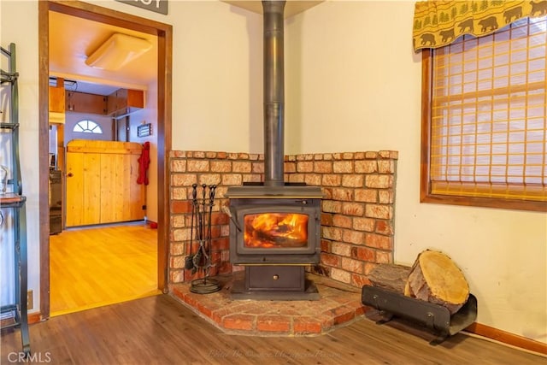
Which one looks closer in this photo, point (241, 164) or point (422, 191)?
point (422, 191)

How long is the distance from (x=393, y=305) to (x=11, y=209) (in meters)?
2.44

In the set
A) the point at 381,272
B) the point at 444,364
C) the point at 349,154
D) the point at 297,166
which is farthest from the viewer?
the point at 297,166

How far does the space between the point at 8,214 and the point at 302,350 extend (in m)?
1.96

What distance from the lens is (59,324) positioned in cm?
225

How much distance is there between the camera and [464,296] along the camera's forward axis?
2031 millimetres

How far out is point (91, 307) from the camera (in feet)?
8.27

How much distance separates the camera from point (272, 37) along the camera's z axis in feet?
8.96

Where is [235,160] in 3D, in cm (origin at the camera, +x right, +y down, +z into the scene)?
(-34, -20, 317)

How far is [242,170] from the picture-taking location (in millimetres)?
3219

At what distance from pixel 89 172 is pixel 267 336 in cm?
508

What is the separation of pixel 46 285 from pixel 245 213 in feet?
4.54

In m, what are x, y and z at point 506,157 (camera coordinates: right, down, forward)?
(1.36, -0.14, 2.05)

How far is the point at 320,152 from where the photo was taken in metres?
3.15

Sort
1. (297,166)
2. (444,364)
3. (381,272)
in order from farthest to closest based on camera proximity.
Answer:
(297,166)
(381,272)
(444,364)

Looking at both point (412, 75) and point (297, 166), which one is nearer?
point (412, 75)

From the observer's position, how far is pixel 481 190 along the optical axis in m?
2.17

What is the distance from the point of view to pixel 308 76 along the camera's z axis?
128 inches

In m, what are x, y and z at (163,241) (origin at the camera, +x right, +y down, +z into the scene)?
(-0.89, 0.48, 2.86)

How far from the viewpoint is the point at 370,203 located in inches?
106

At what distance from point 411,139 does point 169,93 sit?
1.88m

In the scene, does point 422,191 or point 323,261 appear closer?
point 422,191

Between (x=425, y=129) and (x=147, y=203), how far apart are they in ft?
17.6
